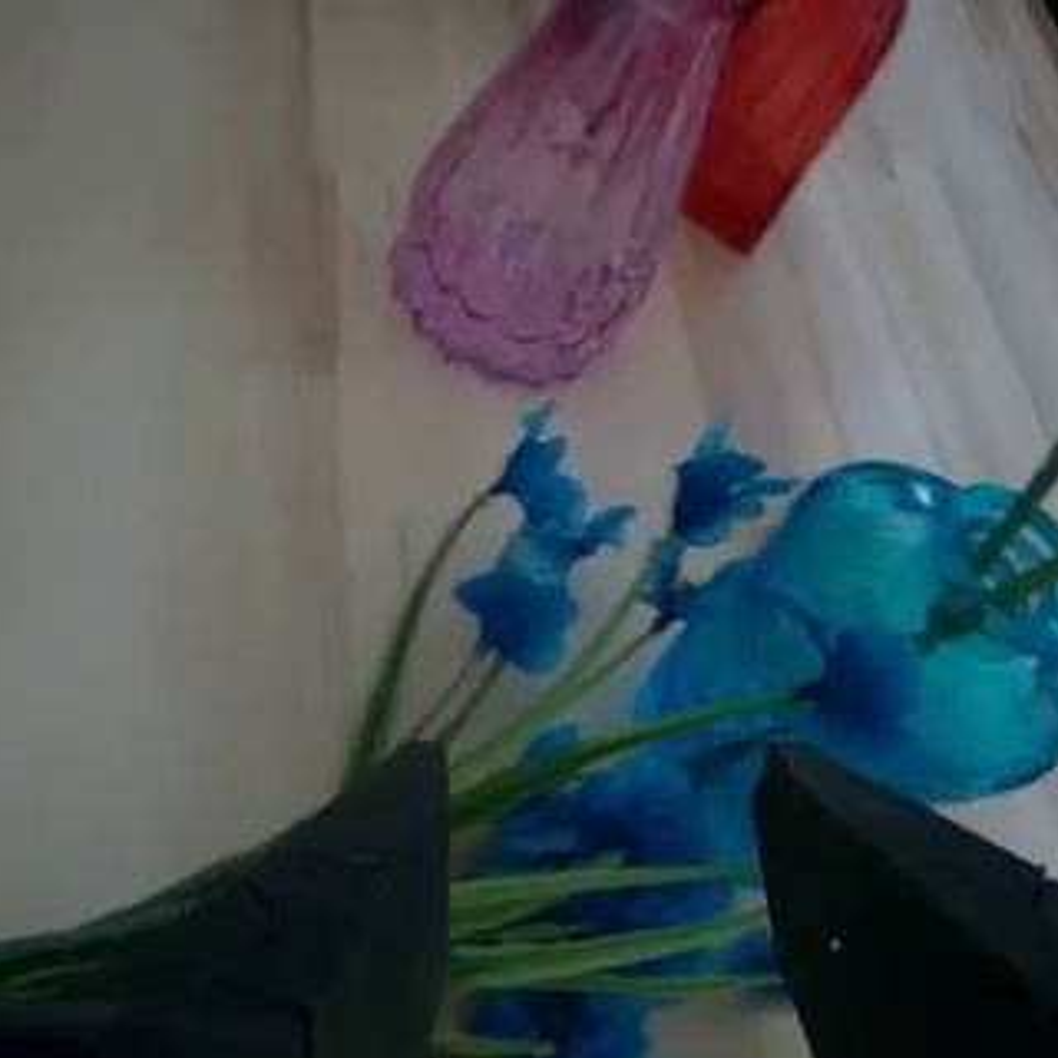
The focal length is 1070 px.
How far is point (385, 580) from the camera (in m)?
0.249
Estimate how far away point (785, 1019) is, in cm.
23.9
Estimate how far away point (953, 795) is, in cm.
18.5
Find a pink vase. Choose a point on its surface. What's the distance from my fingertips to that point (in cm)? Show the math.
Where the fingertips would meet: at (616, 785), depth ≈ 10.9 cm
Pink vase: at (550, 186), depth ≈ 25.2 cm
Ahead = object depth - fingertip depth = 25.2 - 10.9 = 14.3 cm
Right of the fingertips ≈ -0.2 cm
Down from the fingertips ≈ -11.7 cm
Straight-line distance = √(ahead² + right² + down²) = √(14.3² + (-0.2)² + (-11.7)²) = 18.5 cm
